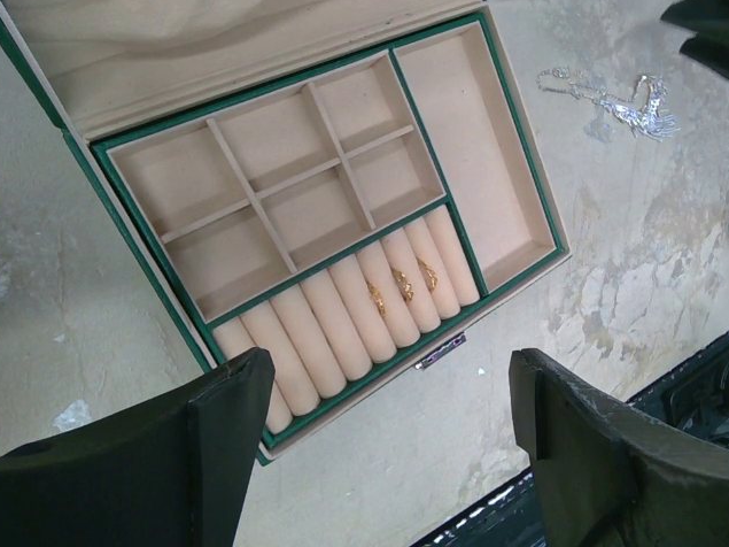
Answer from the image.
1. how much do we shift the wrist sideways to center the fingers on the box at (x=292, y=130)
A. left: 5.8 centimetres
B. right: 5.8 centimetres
A
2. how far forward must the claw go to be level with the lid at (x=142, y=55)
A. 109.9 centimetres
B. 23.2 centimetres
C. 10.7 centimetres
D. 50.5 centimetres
C
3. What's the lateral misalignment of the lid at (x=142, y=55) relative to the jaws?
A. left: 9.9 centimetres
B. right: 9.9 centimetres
A
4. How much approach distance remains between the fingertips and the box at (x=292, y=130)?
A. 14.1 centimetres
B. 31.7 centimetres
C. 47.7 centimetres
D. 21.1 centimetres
A
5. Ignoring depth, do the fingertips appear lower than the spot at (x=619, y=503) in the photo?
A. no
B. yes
A
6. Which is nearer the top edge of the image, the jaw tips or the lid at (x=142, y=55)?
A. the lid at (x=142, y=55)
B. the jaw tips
A
